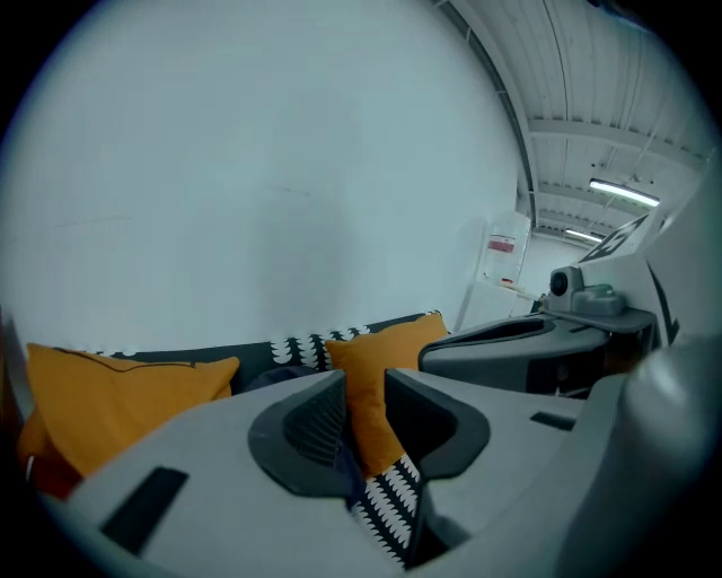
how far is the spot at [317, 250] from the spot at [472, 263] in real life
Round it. approx 109 cm
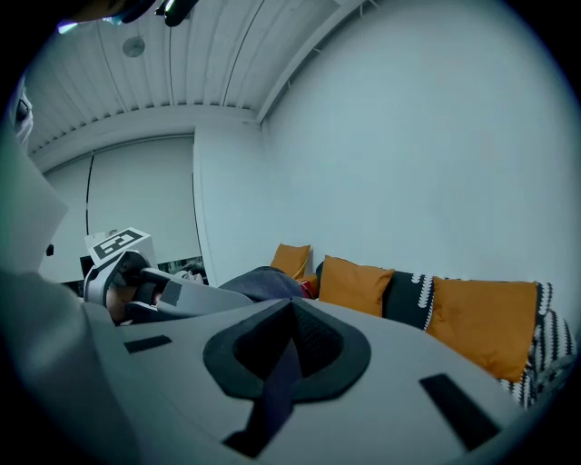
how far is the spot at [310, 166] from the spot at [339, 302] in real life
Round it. approx 119 cm
